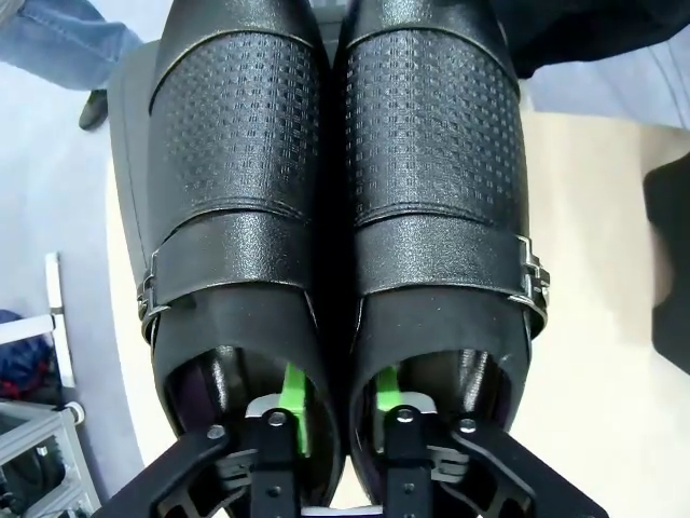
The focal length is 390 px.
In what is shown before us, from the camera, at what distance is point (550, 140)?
283 millimetres

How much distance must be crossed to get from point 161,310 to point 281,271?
0.041 m

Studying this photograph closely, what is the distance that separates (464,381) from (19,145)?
186.3 cm

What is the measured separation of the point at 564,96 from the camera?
1.128 metres

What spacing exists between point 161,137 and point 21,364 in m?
1.540

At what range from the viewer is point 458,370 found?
0.399ft

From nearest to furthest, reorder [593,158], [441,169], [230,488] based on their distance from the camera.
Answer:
[230,488] < [441,169] < [593,158]

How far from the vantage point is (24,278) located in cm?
120.3

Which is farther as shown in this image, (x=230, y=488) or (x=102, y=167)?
(x=102, y=167)

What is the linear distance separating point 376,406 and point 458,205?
0.065 m

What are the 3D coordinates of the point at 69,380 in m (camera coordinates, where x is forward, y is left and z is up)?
(1.183, 1.044, -0.438)

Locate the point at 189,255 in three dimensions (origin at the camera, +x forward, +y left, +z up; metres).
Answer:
(0.110, 0.046, 0.003)

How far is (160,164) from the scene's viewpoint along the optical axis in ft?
0.401

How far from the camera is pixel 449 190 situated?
0.378 feet

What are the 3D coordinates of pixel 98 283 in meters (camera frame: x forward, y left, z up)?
(1.193, 0.867, -0.064)

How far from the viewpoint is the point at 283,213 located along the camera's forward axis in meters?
0.116

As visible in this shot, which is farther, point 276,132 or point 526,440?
point 526,440

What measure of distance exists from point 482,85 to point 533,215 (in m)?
0.193

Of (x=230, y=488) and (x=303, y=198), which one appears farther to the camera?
(x=303, y=198)

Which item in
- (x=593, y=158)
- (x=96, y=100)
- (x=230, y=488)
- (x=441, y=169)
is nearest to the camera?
(x=230, y=488)

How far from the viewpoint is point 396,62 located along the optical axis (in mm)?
122

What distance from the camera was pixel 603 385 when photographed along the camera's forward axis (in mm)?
285

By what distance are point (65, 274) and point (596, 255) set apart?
1550 mm
